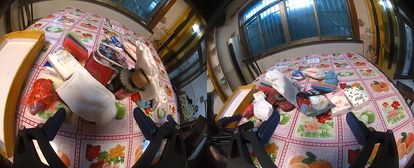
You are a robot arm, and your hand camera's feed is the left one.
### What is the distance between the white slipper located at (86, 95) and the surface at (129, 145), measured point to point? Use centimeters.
16.2 centimeters

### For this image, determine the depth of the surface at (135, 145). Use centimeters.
14.6 centimeters

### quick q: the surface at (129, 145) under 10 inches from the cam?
Yes

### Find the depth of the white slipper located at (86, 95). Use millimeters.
125 millimeters

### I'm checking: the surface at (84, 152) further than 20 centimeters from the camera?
No

